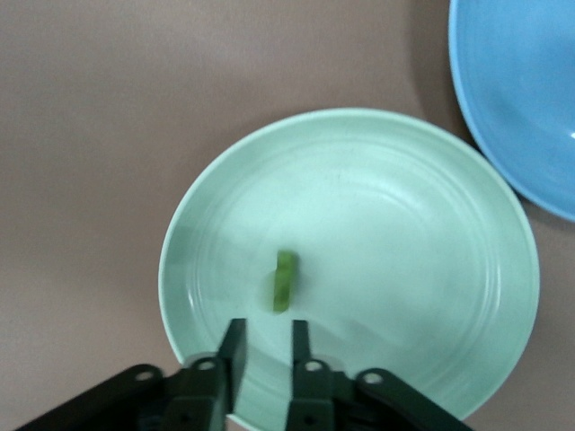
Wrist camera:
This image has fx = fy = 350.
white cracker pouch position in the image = No white cracker pouch in view.
distance camera to the green plate at (431, 225) = 0.192 metres.
the spot at pixel (209, 55) to the spot at pixel (392, 49) straight line = 0.095 metres.
